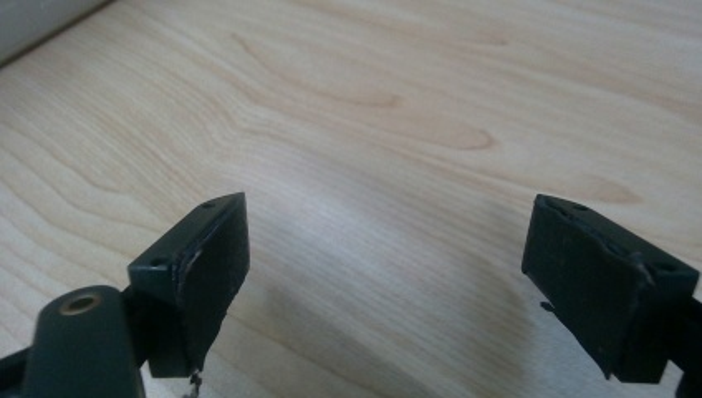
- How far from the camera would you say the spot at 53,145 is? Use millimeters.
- approx. 148 mm
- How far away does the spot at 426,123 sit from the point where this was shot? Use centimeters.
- approx. 14.6 cm
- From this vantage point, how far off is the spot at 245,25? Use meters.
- approx. 0.190 m
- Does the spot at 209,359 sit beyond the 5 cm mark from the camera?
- yes
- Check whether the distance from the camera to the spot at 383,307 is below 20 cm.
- yes
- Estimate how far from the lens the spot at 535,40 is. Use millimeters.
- approx. 173 mm
